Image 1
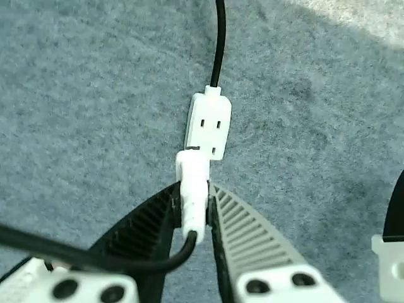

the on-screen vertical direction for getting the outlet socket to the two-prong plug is down
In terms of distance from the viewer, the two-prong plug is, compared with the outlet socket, closer.
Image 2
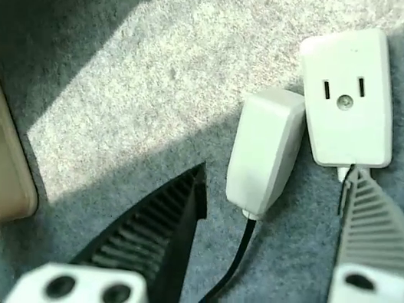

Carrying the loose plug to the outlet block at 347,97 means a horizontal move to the right in the frame.
